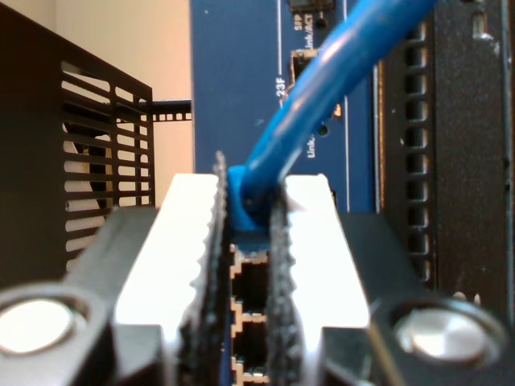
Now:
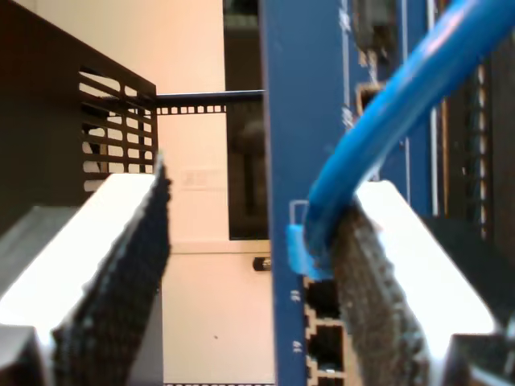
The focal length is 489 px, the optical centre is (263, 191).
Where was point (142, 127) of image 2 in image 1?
[138, 130]
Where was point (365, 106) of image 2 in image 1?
[298, 76]
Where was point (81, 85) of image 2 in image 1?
[64, 83]
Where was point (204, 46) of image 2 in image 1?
hidden
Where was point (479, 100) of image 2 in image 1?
[421, 61]
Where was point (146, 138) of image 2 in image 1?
[142, 143]
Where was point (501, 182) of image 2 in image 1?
[446, 155]
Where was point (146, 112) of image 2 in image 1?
[142, 116]
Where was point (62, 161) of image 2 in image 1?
[39, 159]
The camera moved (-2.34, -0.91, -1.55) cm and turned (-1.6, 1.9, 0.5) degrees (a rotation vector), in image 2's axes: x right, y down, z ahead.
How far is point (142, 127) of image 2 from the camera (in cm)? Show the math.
In image 1: (138, 130)
Lens distortion: small
Corrected for the turn = (138, 130) rotated by (1.6, -1.9, -0.5) degrees = (119, 117)
Shift in x = 119 - 142 = -23 px
Pixels from centre = 119 - 263 = -144 px
Depth = (focal length · move right - pixels from centre · move ahead) / shift = (489 · (-2.34) - (-144) · (-1.55)) / (-23) = (-1144.26 - 223.2) / (-23) = -1367.46 / (-23) = 59.5 cm
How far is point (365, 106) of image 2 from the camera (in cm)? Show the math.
In image 1: (298, 76)
Lens distortion: small
Corrected for the turn = (298, 76) rotated by (1.6, -1.9, -0.5) degrees = (281, 61)
Shift in x = 281 - 365 = -84 px
Pixels from centre = 281 - 263 = 18 px
Depth = (focal length · move right - pixels from centre · move ahead) / shift = (489 · (-2.34) - 18 · (-1.55)) / (-84) = (-1144.26 - (-27.9)) / (-84) = -1116.36 / (-84) = 13.3 cm
